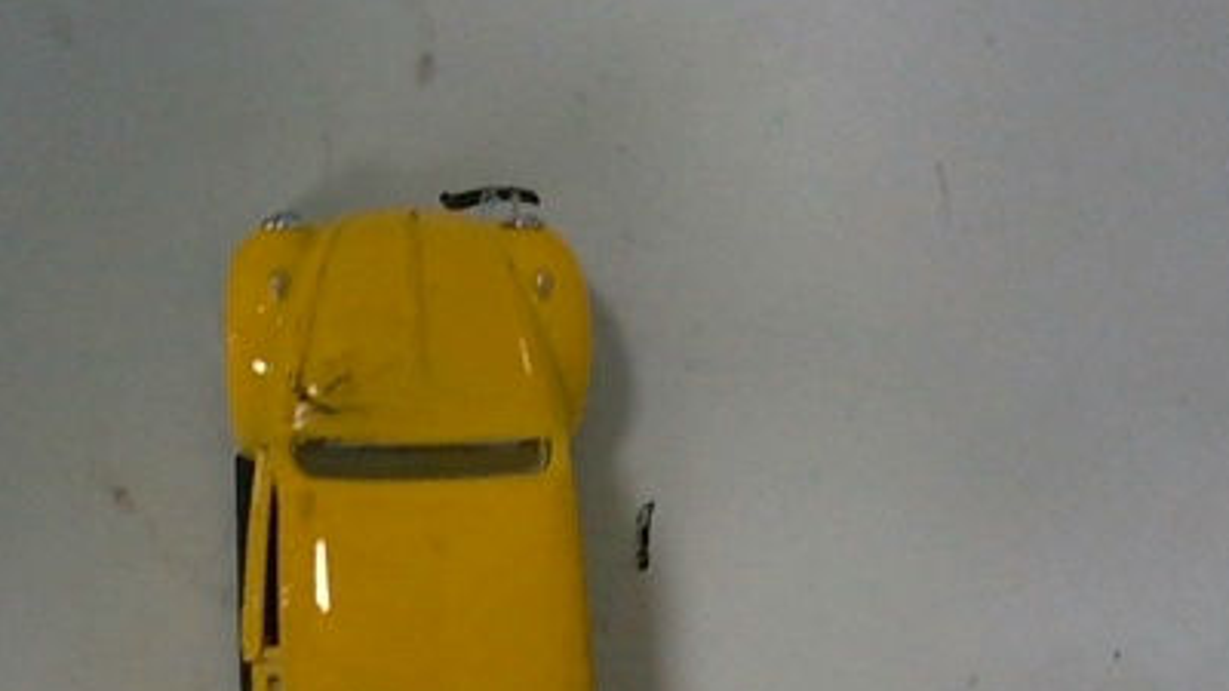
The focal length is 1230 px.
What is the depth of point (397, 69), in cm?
18.4
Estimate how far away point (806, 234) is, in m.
0.191
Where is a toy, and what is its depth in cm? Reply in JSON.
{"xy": [410, 348], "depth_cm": 14.0}
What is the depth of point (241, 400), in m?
0.144
